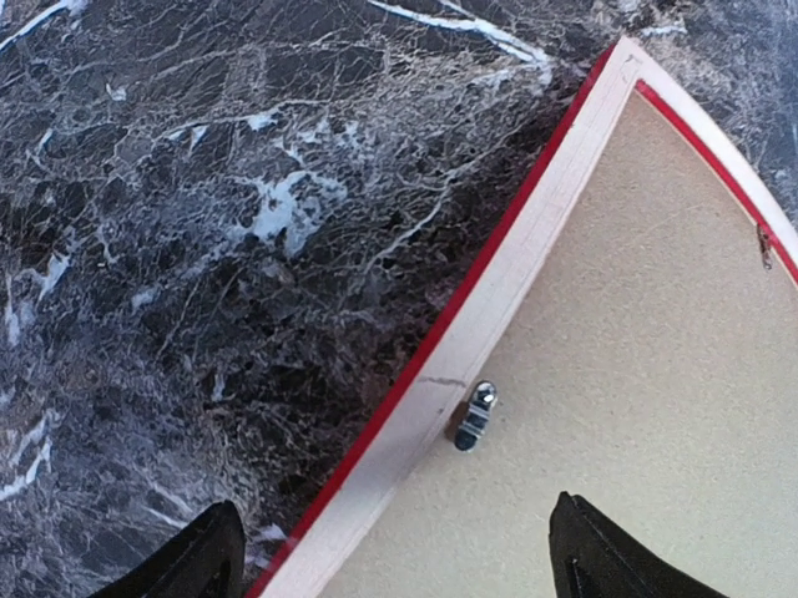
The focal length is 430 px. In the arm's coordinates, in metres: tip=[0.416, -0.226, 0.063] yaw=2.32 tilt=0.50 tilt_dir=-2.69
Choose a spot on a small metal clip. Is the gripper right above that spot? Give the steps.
Small metal clip: at (471, 426)
Going straight down, the gripper lands at: (381, 481)
Offset right in the image: about 0.031 m
Offset up in the image: about 0.014 m
Image right, in the arm's axes = (cos(yaw), sin(yaw)) = (cos(2.32), sin(2.32)) = (-0.681, 0.732)
Image up, in the arm's axes = (-sin(yaw), cos(yaw)) = (-0.732, -0.681)
Move = offset right * image right + offset up * image up = 0.031 * (-0.681, 0.732) + 0.014 * (-0.732, -0.681) = (-0.031, 0.013) m
Goal = tip + move = (0.416, -0.226) + (-0.031, 0.013) = (0.385, -0.213) m
Distance to move = sqrt((-0.031)^2 + 0.013^2) = 0.034 m
Lined up (within 0.02 m)? 0.034 >= 0.02, so no
